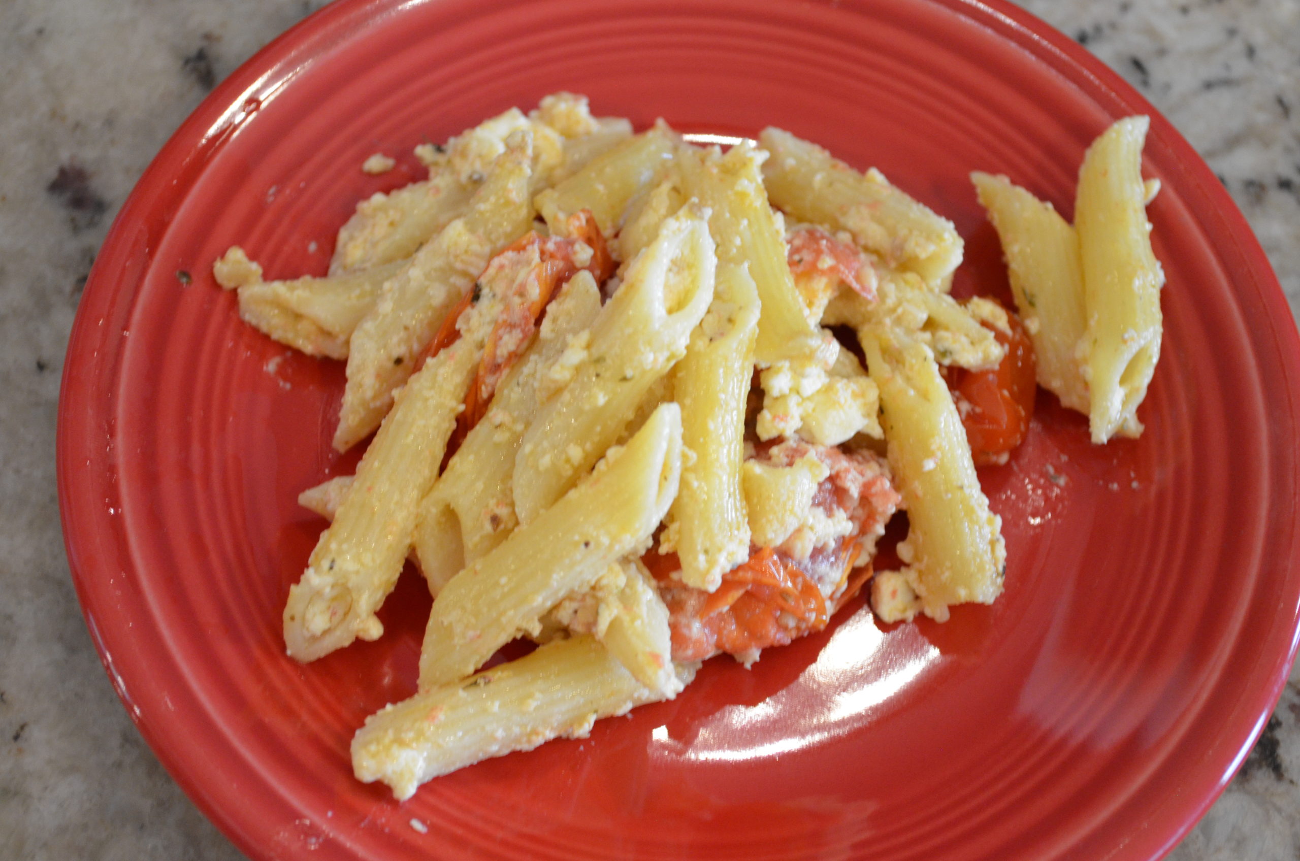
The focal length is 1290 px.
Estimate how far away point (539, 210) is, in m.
0.21
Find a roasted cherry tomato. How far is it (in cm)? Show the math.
Position in the image: (997, 397)
Edges: (980, 464), (1017, 316)
Apparent size = sqrt((1017 - 980)^2 + (464 - 316)^2) = 153 px
Real size: about 2.5 cm
Distance from the camera = focal length * real size / apparent size = 1290 * 2.5 / 153 = 21.1 cm
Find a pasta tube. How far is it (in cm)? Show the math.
Position in the image: (498, 714)
Edges: (353, 761), (688, 667)
Apparent size = sqrt((688 - 353)^2 + (761 - 667)^2) = 348 px
Real size: about 4.9 cm
Distance from the camera = focal length * real size / apparent size = 1290 * 4.9 / 348 = 18.2 cm
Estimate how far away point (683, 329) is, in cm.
17.9
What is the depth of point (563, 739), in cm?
19.0
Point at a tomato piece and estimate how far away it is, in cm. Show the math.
Position in the image: (520, 308)
Edges: (450, 446), (593, 218)
Apparent size = sqrt((593 - 450)^2 + (446 - 218)^2) = 269 px
Real size: about 4.1 cm
Distance from the camera = focal length * real size / apparent size = 1290 * 4.1 / 269 = 19.7 cm
